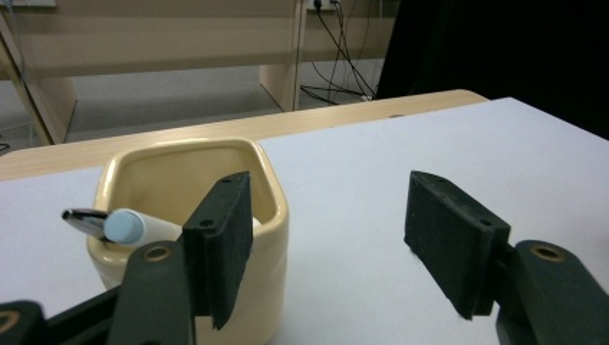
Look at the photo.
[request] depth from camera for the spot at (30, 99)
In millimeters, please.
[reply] Around 1325 mm.
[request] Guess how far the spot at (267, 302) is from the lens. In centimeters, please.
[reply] Around 16.6 cm.
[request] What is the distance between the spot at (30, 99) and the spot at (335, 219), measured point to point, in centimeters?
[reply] Around 161.8 cm.
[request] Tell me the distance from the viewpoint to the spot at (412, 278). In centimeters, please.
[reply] Around 25.3 cm.
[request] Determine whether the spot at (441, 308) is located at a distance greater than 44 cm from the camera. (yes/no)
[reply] No.
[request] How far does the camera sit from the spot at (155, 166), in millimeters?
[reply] Around 182 mm.
